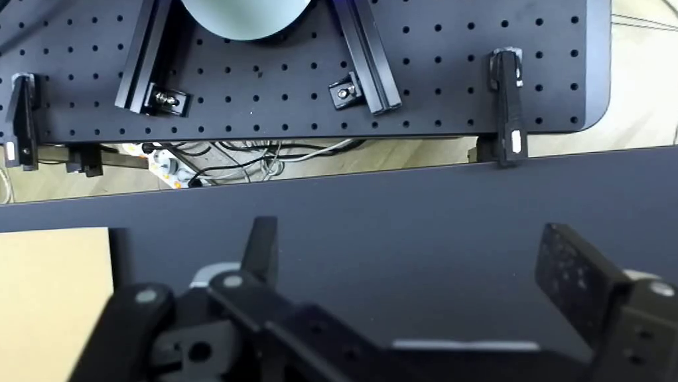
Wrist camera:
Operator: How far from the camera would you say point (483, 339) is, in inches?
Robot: 19 inches
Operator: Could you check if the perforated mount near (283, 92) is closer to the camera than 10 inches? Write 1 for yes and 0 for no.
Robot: 0
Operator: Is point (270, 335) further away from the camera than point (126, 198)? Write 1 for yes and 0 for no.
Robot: 0
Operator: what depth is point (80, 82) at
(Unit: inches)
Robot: 21 inches
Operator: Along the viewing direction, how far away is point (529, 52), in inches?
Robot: 18 inches
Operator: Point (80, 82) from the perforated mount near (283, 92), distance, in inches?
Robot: 9 inches
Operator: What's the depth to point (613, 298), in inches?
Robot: 5 inches
